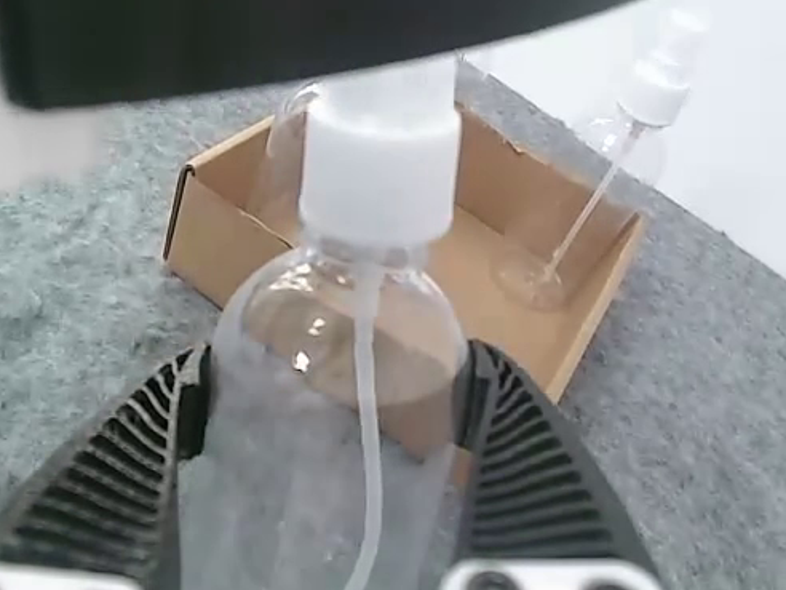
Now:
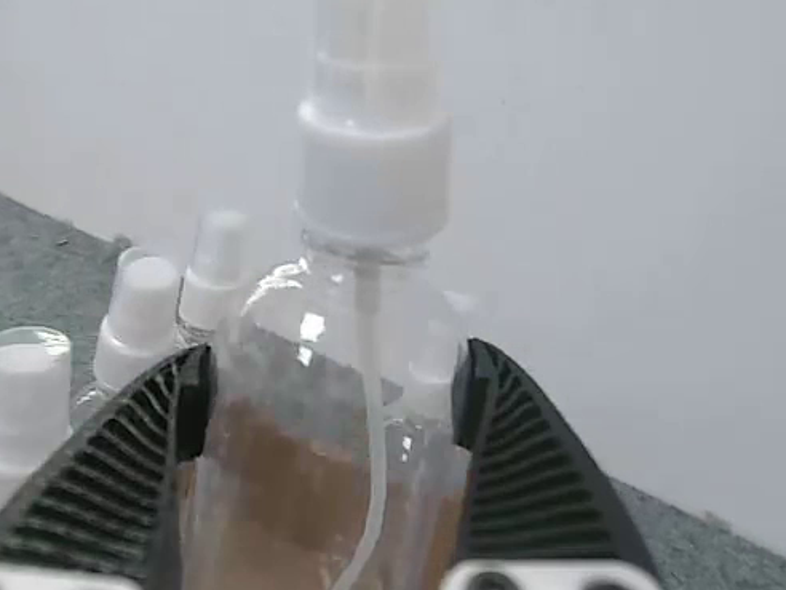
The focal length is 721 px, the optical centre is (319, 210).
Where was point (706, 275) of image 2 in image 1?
out of view
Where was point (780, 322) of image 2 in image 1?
out of view
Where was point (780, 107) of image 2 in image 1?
out of view
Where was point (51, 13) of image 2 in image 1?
out of view
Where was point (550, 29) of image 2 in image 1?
out of view
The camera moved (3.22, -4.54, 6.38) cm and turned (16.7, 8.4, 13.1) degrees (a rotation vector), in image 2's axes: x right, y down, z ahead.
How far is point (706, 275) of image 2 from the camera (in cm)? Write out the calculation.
Same point in image 1: out of view, so can't triangulate
Depth ≈ 37.6 cm
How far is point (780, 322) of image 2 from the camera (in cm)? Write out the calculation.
Same point in image 1: out of view, so can't triangulate
Depth ≈ 36.5 cm
